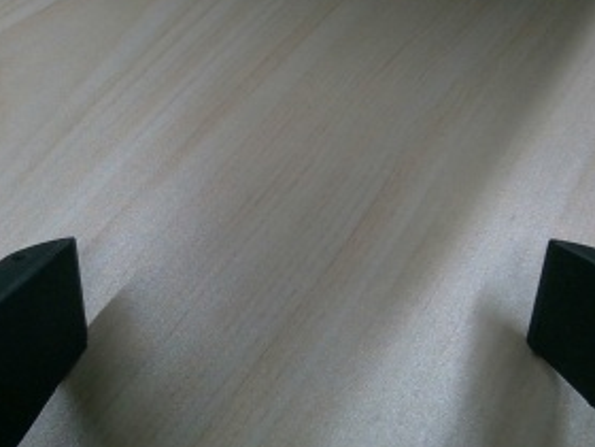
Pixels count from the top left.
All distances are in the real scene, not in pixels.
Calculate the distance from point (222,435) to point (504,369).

The vector from point (222,435) to point (504,369) has a length of 6.0 centimeters.

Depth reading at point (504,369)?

Along the camera's viewing axis, point (504,369) is 9.9 centimeters out.

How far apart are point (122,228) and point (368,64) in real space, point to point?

Straight-line distance, point (122,228) to point (368,64): 8.2 centimeters.

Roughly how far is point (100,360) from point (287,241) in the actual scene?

Point (287,241) lies at a distance from point (100,360) of about 4.8 centimeters.

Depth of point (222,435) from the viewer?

The distance from the camera to point (222,435) is 8.9 centimeters.

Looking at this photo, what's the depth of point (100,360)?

Point (100,360) sits 9.3 centimeters from the camera.

